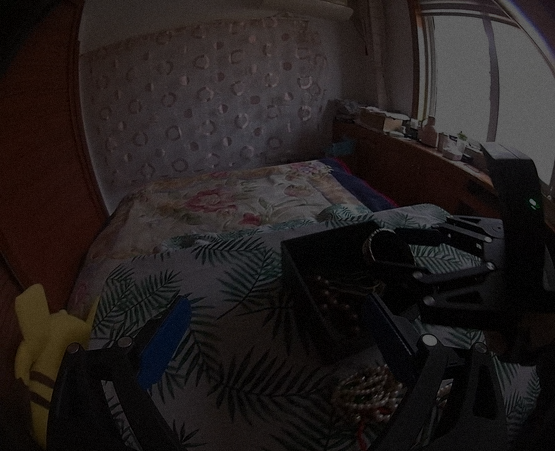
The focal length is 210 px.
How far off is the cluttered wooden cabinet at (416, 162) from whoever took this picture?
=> Depth: 119.1 centimetres.
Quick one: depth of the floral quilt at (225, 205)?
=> 98.0 centimetres, roughly.
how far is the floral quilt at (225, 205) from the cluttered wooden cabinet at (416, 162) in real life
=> About 127.9 centimetres, straight-line.
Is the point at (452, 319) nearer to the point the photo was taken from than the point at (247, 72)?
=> yes
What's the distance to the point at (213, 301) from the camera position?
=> Around 23.3 centimetres.
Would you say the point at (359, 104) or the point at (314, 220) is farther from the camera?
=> I think the point at (359, 104).
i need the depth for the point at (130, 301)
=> I'd estimate 22.5 centimetres.
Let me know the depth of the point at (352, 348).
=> It's about 15.6 centimetres away.
